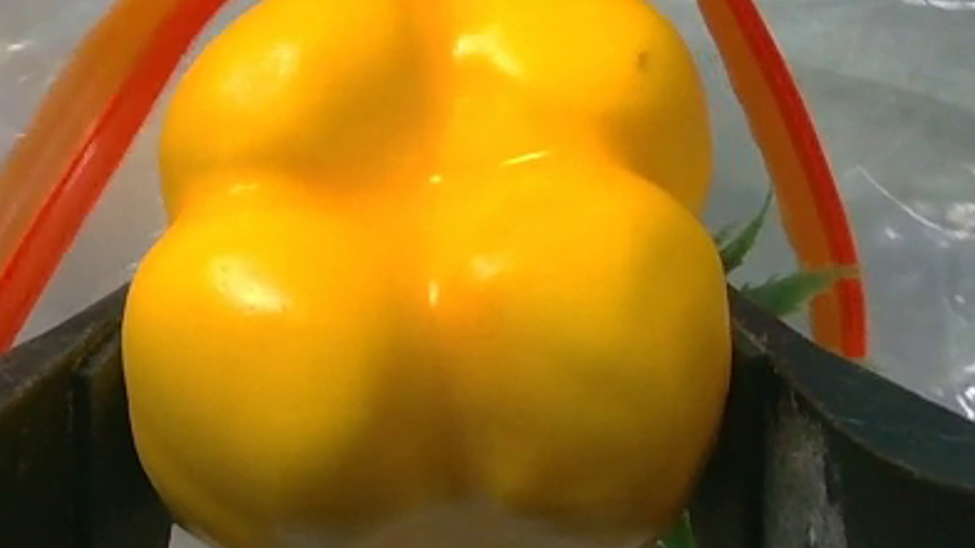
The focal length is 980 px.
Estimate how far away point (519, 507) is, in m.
0.094
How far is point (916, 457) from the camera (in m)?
0.073
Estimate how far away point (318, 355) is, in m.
0.087
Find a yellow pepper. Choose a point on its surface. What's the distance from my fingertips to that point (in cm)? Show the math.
Where the fingertips would meet: pixel (457, 277), depth ~ 14.9 cm
Yellow pepper: pixel (427, 321), depth ~ 9.3 cm
Forward = object depth - fingertip depth = 9.3 - 14.9 = -5.6 cm
Right of the fingertips ~ -0.2 cm
Down from the fingertips ~ -0.2 cm
Straight-line distance = sqrt(forward**2 + right**2 + down**2) = sqrt((-5.6)**2 + (-0.2)**2 + (-0.2)**2) = 5.6 cm
